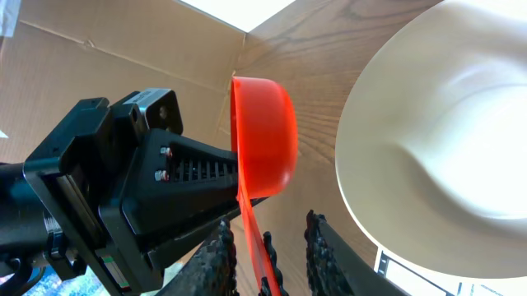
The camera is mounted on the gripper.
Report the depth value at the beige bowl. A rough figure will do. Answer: Maybe 0.22 m.
